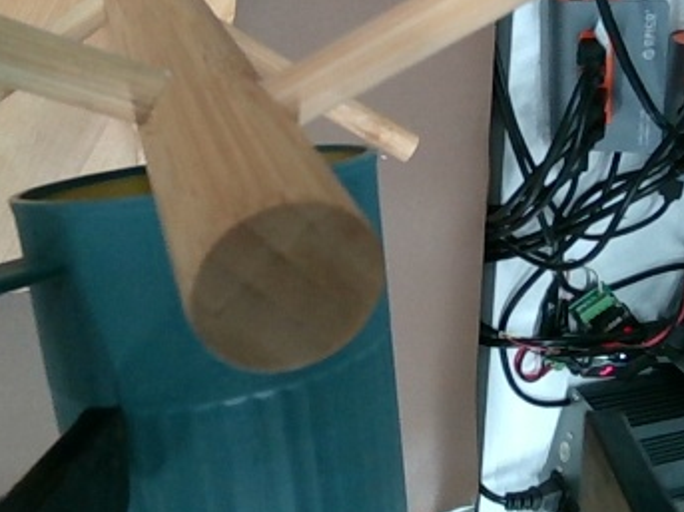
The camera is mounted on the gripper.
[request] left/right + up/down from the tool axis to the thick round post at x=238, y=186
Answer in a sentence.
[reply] Translate 0.3 inches left and 2.6 inches up.
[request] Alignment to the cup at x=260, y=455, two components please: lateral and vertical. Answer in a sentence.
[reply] The offset is 0.7 inches left and 0.4 inches up.
